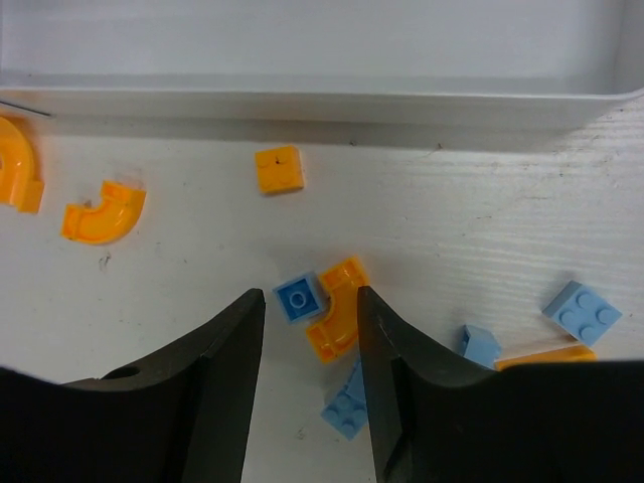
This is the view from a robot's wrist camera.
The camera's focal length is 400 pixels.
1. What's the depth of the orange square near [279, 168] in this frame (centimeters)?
About 15.5 cm from the camera.
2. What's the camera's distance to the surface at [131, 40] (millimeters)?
Maybe 172 mm.
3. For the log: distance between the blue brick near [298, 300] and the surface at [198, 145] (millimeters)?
It comes to 79 mm.
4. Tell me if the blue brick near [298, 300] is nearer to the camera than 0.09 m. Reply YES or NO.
NO
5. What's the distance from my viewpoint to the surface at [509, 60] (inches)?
Roughly 5.5 in.
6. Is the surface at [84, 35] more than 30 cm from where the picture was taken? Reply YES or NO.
NO
